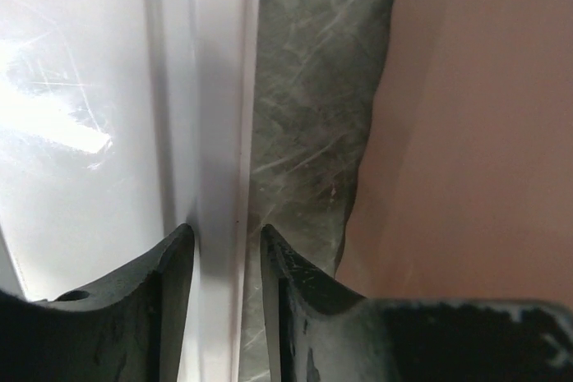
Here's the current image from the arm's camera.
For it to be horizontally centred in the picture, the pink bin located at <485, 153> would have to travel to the left.
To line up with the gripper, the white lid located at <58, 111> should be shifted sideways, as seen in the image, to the right.
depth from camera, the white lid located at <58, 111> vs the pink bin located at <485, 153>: farther
